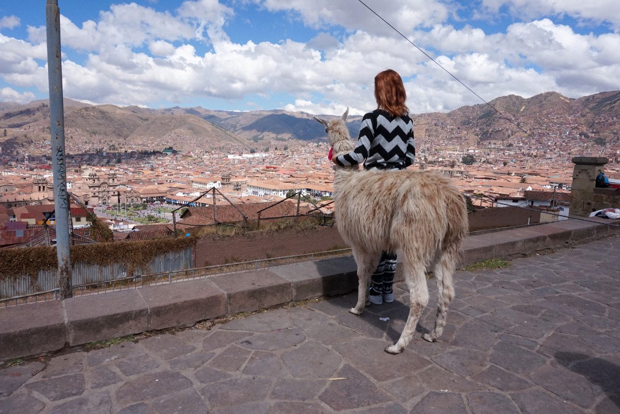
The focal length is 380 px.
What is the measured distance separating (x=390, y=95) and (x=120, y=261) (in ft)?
17.8

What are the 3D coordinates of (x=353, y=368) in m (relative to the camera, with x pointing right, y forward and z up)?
(0.24, 2.14, -0.90)

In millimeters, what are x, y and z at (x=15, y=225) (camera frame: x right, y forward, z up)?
(-10363, 13438, -645)

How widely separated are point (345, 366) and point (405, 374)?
0.33 m

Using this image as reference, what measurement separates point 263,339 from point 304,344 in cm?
27

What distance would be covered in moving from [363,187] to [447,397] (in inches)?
49.9

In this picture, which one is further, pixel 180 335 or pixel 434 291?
pixel 434 291

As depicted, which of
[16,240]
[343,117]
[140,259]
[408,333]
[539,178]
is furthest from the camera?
[539,178]

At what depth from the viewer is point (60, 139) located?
2.53m

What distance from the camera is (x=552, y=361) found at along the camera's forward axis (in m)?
2.27

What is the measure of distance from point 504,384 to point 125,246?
5.90m

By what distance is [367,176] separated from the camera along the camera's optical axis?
257 cm

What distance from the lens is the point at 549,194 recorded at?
90.4ft

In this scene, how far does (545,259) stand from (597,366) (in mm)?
2945

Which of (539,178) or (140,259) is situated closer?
(140,259)

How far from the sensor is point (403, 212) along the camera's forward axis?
2.20 metres

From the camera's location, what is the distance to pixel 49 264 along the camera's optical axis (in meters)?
5.51

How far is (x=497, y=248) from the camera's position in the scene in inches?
186

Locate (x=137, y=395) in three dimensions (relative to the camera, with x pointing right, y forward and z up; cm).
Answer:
(-83, 184, -90)

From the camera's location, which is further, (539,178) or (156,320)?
(539,178)

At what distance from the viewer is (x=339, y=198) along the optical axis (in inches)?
105

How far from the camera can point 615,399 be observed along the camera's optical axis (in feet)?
6.26

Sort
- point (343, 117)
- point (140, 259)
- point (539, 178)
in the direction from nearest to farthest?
1. point (343, 117)
2. point (140, 259)
3. point (539, 178)
